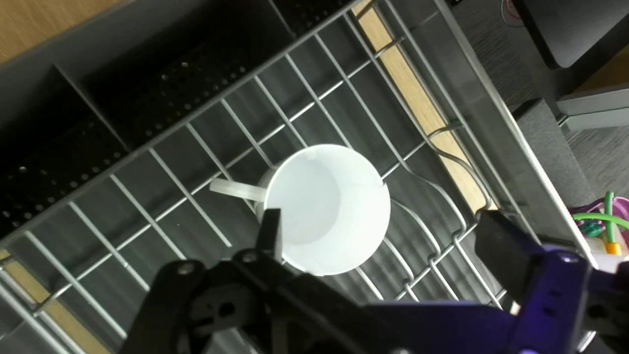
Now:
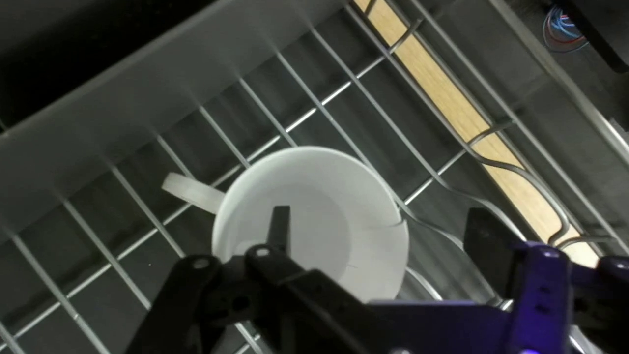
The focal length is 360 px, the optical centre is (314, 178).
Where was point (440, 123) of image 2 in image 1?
[408, 118]
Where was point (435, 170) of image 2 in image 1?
[402, 156]
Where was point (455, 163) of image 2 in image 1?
[417, 151]
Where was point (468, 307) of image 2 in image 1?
on the gripper
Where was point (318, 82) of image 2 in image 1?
[315, 77]
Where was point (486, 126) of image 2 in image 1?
[443, 124]
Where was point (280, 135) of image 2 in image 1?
[285, 124]
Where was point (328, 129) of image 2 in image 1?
[322, 119]
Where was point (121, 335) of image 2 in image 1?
hidden
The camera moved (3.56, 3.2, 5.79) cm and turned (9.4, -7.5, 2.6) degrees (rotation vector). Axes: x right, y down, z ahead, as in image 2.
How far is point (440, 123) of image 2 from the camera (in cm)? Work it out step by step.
Same point in image 1: (408, 118)
Lens distortion: small
Corrected for the turn = (408, 118) rotated by (-9.4, 7.5, -2.6) degrees = (457, 171)
Disparity in y = 171 - 123 = 48 px
Pixels from centre = 171 - 178 = -7 px
Depth = (focal length * move down - pixels from centre * move ahead) / disparity = (360 * 3.2 - (-7) * 5.79) / 48 = (1152 - (-40.53)) / 48 = 1192.53 / 48 = 24.8 cm
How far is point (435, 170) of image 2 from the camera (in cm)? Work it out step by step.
Same point in image 1: (402, 156)
Lens distortion: small
Corrected for the turn = (402, 156) rotated by (-9.4, 7.5, -2.6) degrees = (454, 210)
Disparity in y = 210 - 170 = 40 px
Pixels from centre = 210 - 178 = 32 px
Depth = (focal length * move down - pixels from centre * move ahead) / disparity = (360 * 3.2 - 32 * 5.79) / 40 = (1152 - 185.28) / 40 = 966.72 / 40 = 24.2 cm
